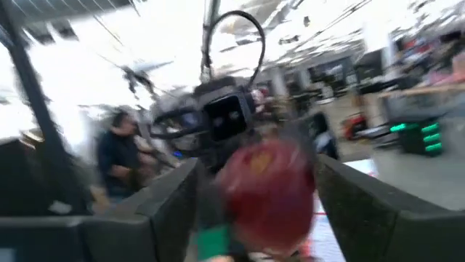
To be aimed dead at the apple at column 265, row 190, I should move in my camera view down.
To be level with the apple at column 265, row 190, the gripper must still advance three centimetres.
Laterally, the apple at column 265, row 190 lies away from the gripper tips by one centimetre right.
